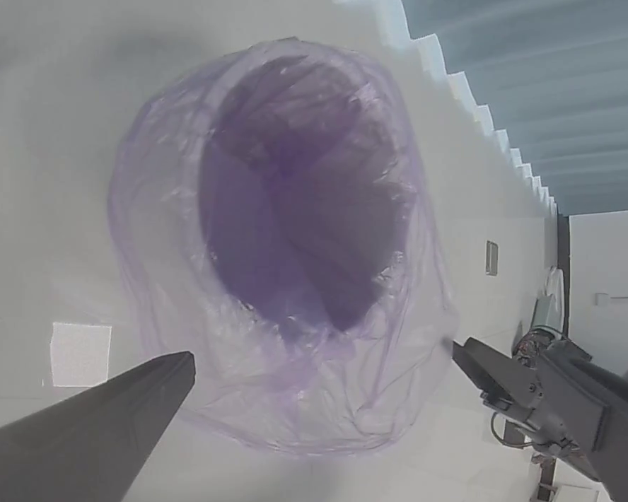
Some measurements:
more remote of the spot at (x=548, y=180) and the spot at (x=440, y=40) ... spot at (x=548, y=180)
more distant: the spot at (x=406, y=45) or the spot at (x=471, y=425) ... spot at (x=471, y=425)
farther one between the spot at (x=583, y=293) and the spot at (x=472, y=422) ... spot at (x=583, y=293)
